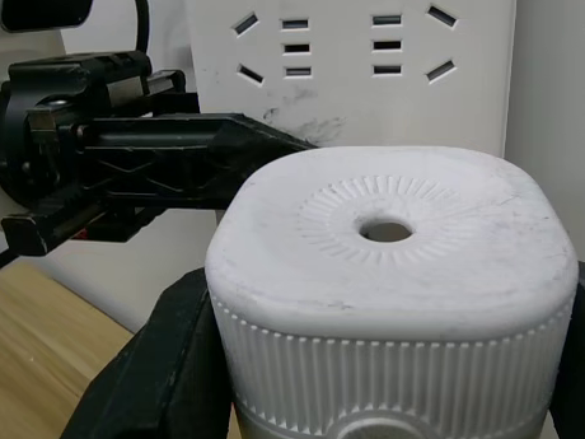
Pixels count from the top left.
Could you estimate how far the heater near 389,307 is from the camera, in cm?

about 6.2 centimeters

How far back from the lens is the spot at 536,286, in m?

about 0.063 meters

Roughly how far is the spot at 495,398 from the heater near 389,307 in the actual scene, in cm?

about 2.0 centimeters

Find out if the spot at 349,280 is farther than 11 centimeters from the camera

no

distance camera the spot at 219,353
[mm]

about 81 millimeters

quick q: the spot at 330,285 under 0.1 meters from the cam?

yes

